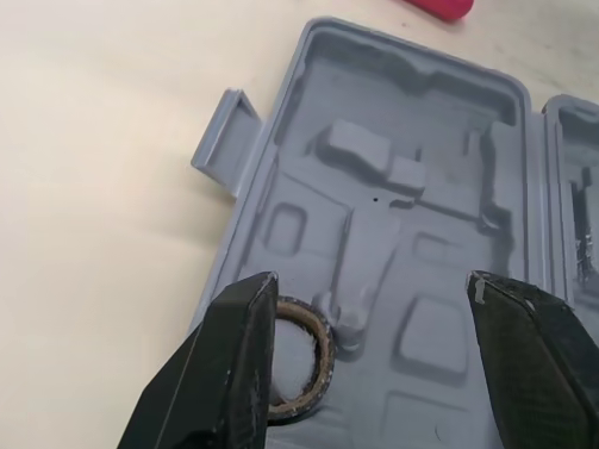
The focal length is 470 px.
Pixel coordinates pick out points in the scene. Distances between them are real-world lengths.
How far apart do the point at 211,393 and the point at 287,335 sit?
10.1 centimetres

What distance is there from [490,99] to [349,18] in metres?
0.10

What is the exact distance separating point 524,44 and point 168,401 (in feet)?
1.01

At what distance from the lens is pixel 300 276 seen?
175mm

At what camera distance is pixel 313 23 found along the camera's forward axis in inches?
9.05

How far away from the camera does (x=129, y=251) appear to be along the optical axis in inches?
7.21

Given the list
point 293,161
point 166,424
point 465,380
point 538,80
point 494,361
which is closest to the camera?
point 166,424

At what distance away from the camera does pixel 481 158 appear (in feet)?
0.71

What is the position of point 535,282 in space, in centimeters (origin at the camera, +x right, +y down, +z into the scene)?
(9.5, 2.4, 18.0)

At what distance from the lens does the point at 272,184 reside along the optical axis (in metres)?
0.19

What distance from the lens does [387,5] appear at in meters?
0.28

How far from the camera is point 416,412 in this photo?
15.8cm

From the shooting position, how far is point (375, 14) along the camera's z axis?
279mm

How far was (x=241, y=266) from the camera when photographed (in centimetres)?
17.2

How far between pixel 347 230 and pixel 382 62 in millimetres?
102

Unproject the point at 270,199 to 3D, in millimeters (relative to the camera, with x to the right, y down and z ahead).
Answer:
(-11, -10, 190)

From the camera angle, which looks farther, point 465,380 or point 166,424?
point 465,380

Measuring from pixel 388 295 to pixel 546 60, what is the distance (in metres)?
0.21

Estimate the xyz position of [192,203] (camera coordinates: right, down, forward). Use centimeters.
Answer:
(-4.4, -0.9, 19.7)

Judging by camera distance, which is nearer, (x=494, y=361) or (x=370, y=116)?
(x=494, y=361)

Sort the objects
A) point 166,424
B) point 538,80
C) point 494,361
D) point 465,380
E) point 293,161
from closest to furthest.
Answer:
point 166,424 < point 494,361 < point 465,380 < point 293,161 < point 538,80

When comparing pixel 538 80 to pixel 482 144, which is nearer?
pixel 482 144

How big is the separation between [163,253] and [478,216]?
134mm
